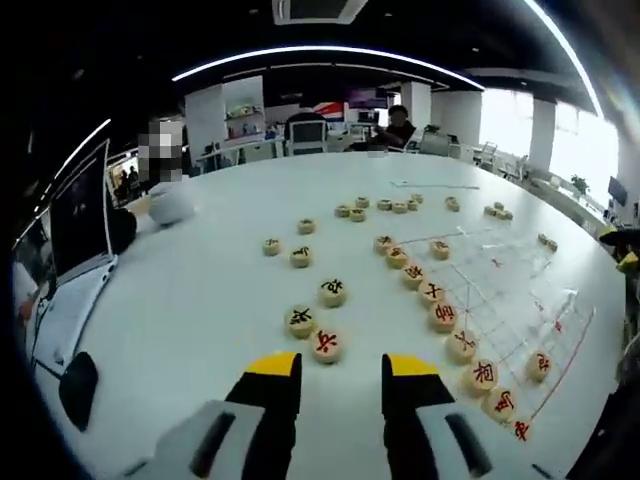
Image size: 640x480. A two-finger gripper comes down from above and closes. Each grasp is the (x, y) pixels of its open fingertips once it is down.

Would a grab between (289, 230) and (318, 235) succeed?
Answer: No

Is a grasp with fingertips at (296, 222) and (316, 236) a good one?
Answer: Yes

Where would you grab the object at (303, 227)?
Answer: [[290, 230], [322, 227]]

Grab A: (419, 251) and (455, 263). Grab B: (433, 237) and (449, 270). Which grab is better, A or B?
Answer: B

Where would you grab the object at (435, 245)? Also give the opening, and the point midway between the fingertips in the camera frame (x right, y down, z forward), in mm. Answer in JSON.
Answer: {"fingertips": [[421, 246], [456, 257]], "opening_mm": 47, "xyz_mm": [127, -8, 237]}

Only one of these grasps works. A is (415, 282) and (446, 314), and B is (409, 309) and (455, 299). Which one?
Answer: B

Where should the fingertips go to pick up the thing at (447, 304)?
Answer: [[409, 303], [448, 291]]

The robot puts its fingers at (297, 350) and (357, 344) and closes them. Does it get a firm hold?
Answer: Yes

